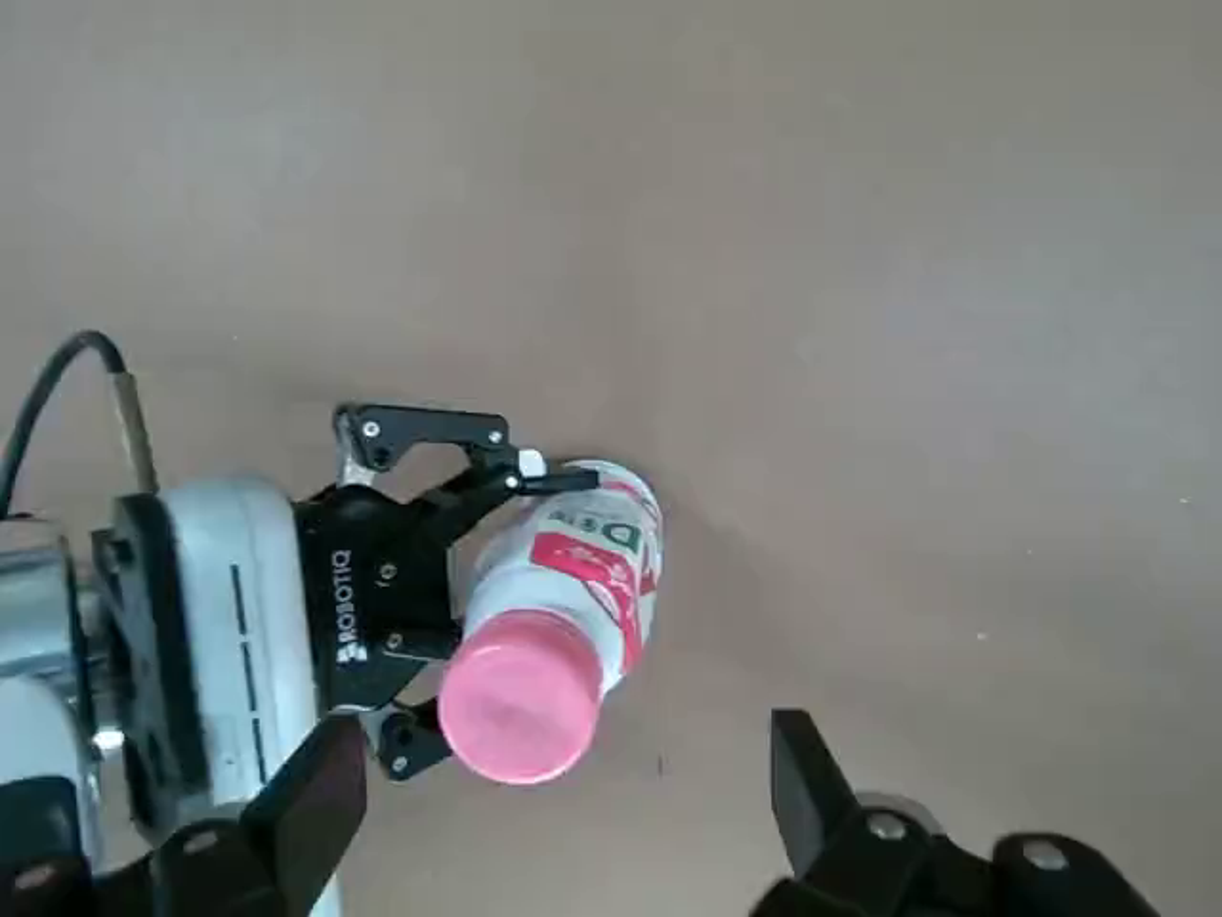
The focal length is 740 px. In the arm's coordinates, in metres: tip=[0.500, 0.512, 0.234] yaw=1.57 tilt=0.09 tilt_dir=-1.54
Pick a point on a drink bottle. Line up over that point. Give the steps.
Drink bottle: at (573, 595)
Going straight down, the gripper lands at: (587, 675)
Offset right in the picture ≈ -0.008 m
Offset up in the picture ≈ 0.011 m
Picture right, in the arm's axes = (cos(yaw), sin(yaw)) = (cos(1.57), sin(1.57)) = (0.001, 1.000)
Picture up, in the arm's axes = (-sin(yaw), cos(yaw)) = (-1.000, 0.001)
Move = offset right × picture right + offset up × picture up = -0.008 × (0.001, 1.000) + 0.011 × (-1.000, 0.001) = (-0.011, -0.008) m
New position = tip + move = (0.500, 0.512) + (-0.011, -0.008) = (0.489, 0.504) m
Length of the move = √((-0.011)² + (-0.008)²) = 0.014 m
Lined up to begin with (within 0.02 m)? 0.014 < 0.02, so yes
